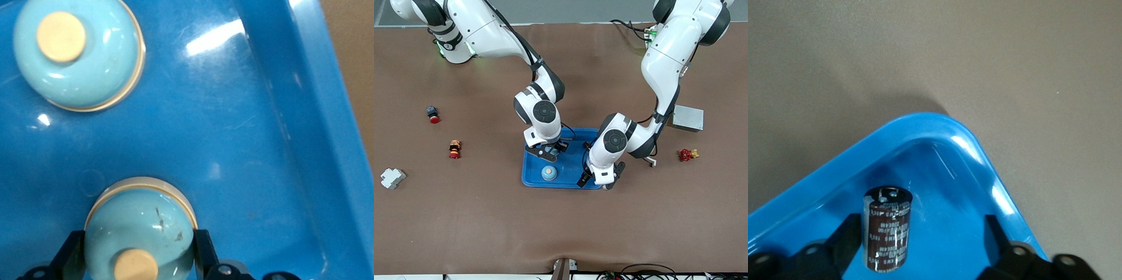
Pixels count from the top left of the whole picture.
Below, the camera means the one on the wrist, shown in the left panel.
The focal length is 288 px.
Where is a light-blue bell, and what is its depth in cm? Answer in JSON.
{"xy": [139, 251], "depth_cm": 12.8}
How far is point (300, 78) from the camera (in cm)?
13.7
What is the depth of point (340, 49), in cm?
16.0
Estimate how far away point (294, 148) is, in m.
0.161
